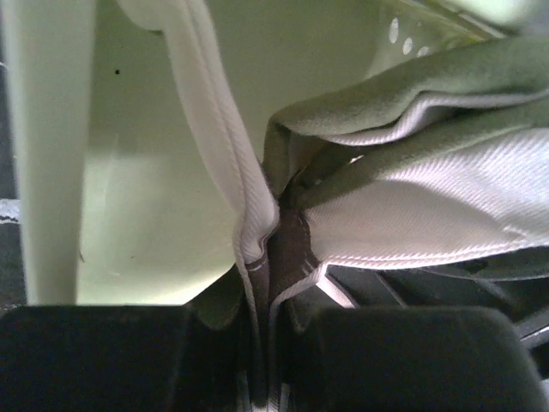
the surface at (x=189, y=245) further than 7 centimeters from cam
yes
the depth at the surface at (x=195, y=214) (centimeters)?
14.7 centimeters
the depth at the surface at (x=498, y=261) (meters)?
0.123 meters
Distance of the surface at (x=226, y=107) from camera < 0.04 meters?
no
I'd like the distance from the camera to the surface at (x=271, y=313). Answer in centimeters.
8.5 centimeters
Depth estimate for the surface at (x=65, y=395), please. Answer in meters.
0.029 meters
